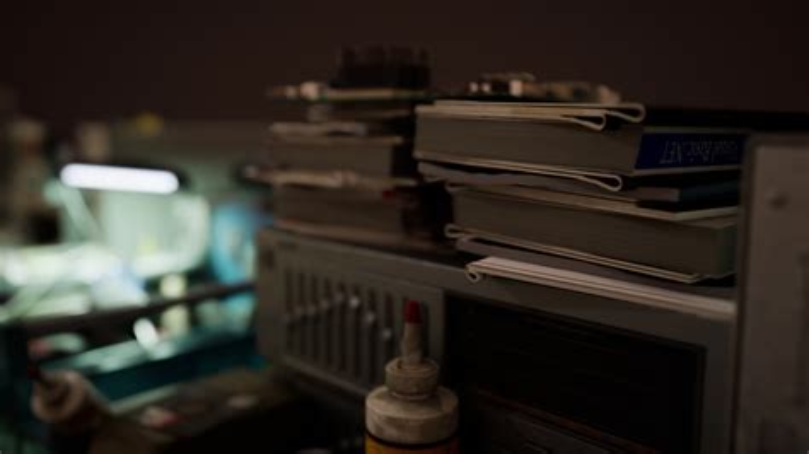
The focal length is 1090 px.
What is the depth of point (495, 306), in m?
0.917
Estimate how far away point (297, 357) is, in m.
1.133
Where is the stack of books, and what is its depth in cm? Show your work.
Location: (589, 181)
Opposite edges: (415, 154), (736, 202)
Span in the image = √((736 - 415)² + (202 - 154)²) = 325 px
Physical span ≈ 26.0 cm
Depth = focal length × physical span / span in the image = 1090 × 26.0 / 325 = 87.2 cm
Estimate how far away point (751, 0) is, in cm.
119.3
